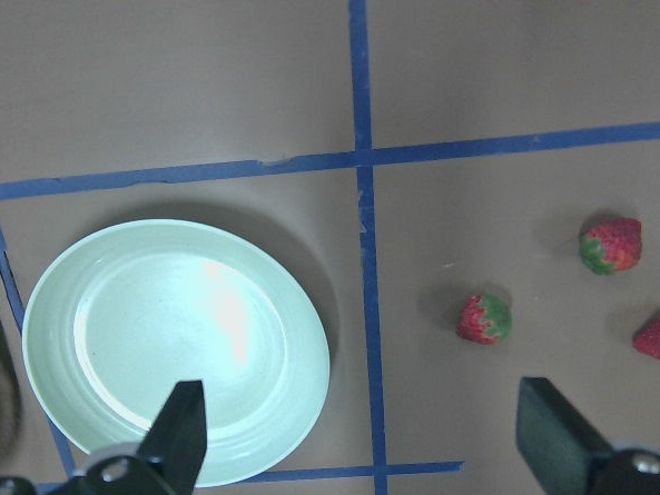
Q1. Straight-line distance, gripper fingertips to the plate seen at (149, 305)?
A1. 21.9 centimeters

Q2. Euclidean distance, fingertips → the strawberry seen at (611, 245)?
A2. 21.3 centimeters

